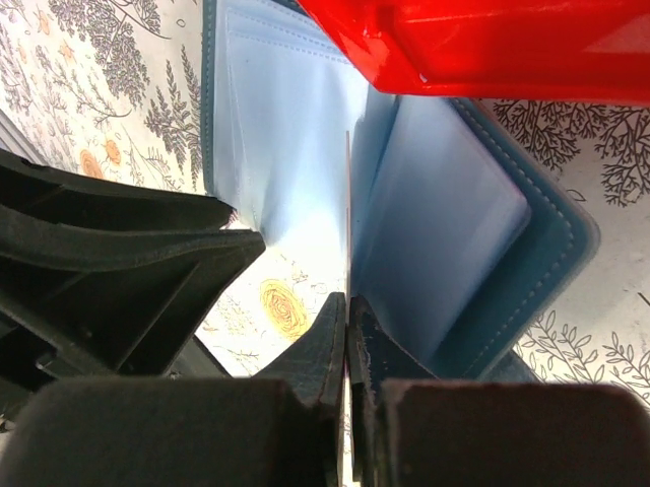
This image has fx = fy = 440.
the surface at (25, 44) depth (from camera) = 34.1 centimetres
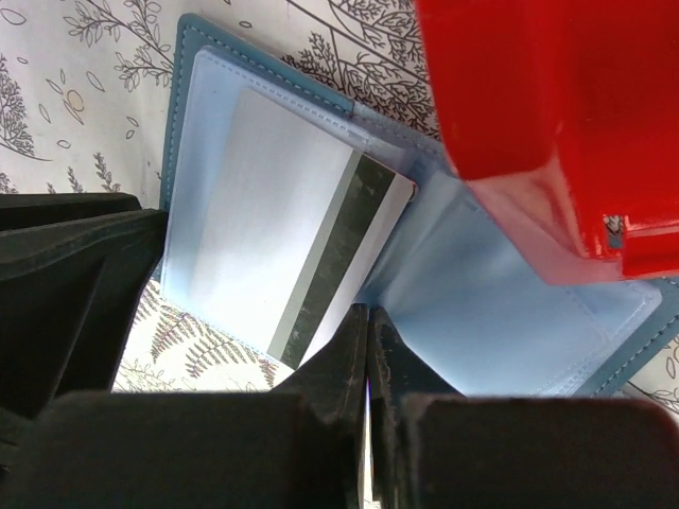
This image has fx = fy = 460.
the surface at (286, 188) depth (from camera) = 13.6 centimetres
